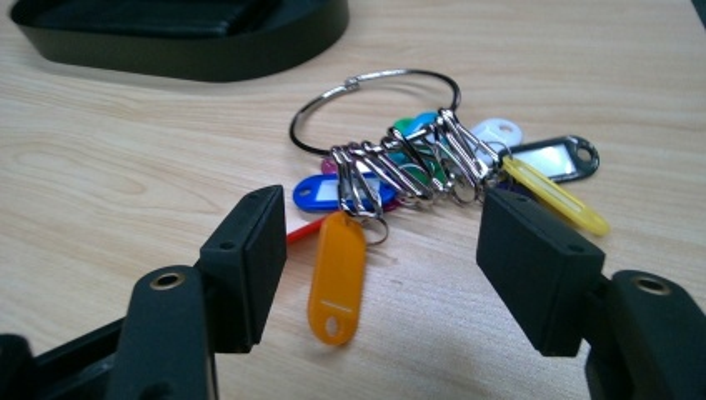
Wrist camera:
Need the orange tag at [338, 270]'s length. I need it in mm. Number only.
46
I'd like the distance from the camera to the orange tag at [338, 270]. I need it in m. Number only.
0.128
